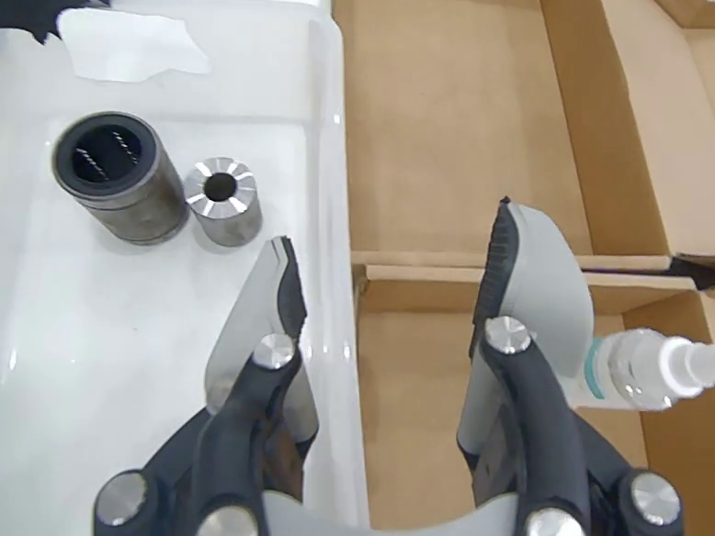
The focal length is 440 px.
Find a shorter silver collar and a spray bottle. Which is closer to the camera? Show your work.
Shorter silver collar: at (224, 210), depth ≈ 24.6 cm
Spray bottle: at (657, 375), depth ≈ 19.6 cm
Compare the depths: 19.6 < 24.6
Closer: spray bottle
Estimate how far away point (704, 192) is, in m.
0.360
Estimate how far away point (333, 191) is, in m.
0.211
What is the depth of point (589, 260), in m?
0.263
